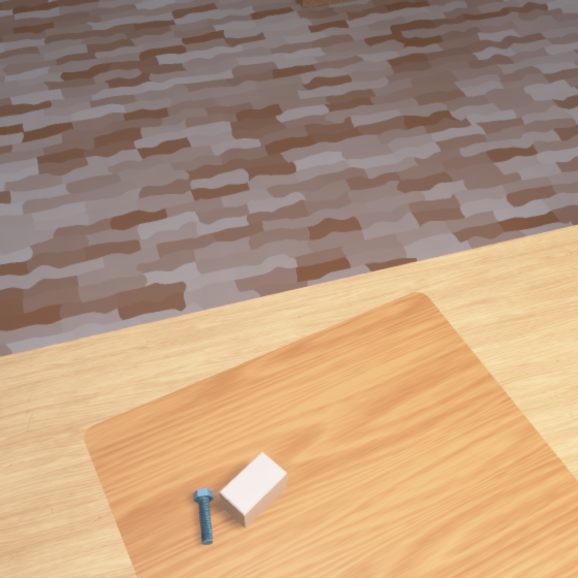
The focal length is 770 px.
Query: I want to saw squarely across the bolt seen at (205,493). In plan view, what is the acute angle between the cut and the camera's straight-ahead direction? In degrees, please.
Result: About 81 degrees
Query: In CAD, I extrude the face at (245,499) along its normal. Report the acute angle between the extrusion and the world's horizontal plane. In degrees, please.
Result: About 90 degrees
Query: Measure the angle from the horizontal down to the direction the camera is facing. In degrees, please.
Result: About 50 degrees
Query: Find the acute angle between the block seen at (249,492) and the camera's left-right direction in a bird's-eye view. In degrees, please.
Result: About 47 degrees
